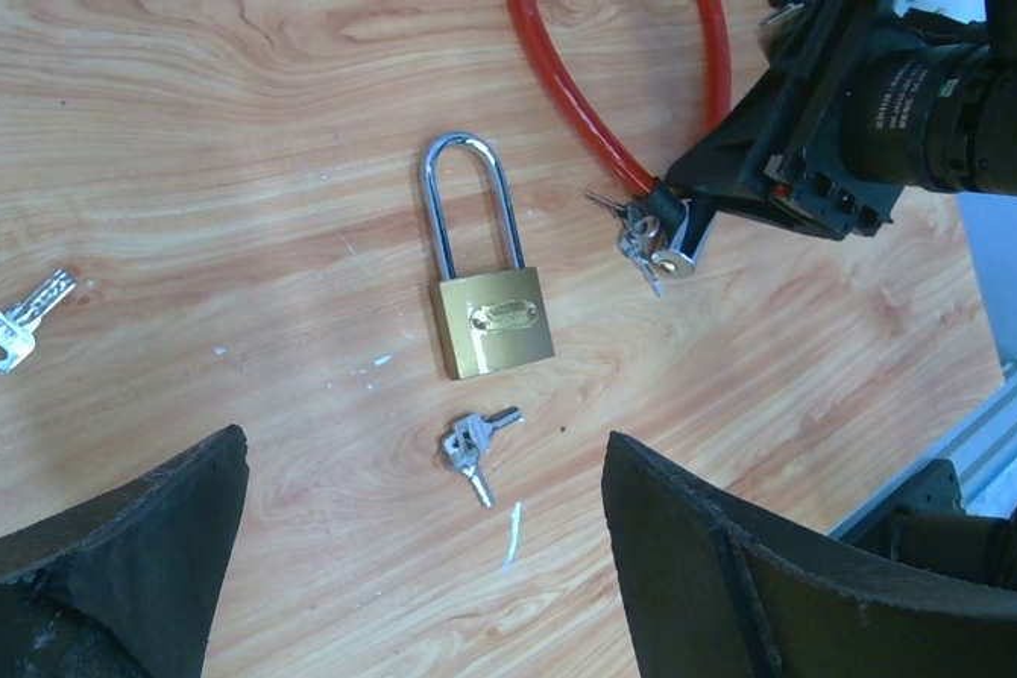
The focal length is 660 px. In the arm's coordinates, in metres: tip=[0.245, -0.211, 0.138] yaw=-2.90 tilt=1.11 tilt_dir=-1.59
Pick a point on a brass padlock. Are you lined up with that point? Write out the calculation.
Brass padlock: at (491, 311)
Spot straight below the gripper: (272, 455)
Offset right in the image ~ 0.094 m
Offset up in the image ~ 0.068 m
Image right, in the arm's axes = (cos(yaw), sin(yaw)) = (cos(-2.90), sin(-2.90)) = (-0.971, -0.239)
Image up, in the arm's axes = (-sin(yaw), cos(yaw)) = (0.239, -0.971)
Move = offset right * image right + offset up * image up = 0.094 * (-0.971, -0.239) + 0.068 * (0.239, -0.971) = (-0.075, -0.088) m
Goal = tip + move = (0.245, -0.211) + (-0.075, -0.088) = (0.170, -0.299) m
Distance to move = sqrt((-0.075)**2 + (-0.088)**2) = 0.116 m
Lined up (within 0.02 m)? 0.116 >= 0.02, so no
